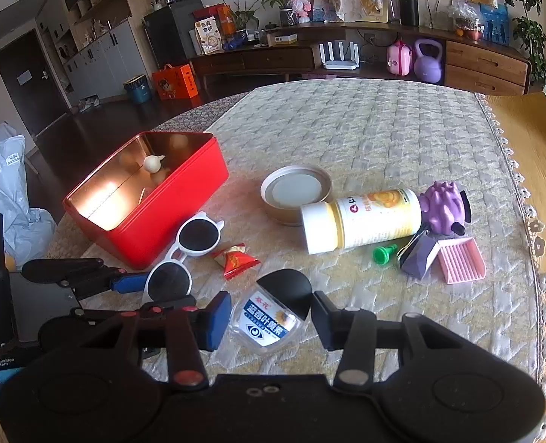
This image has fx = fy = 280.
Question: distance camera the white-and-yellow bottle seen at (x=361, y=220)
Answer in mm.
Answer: I'd say 225 mm.

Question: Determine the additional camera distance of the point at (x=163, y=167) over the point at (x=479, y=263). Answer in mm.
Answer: The point at (x=163, y=167) is farther by 214 mm.

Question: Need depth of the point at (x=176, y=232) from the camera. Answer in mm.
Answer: That's 312 mm.

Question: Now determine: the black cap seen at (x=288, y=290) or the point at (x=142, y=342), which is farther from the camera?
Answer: The black cap seen at (x=288, y=290) is further.

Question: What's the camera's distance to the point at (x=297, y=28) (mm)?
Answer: Roughly 1529 mm.

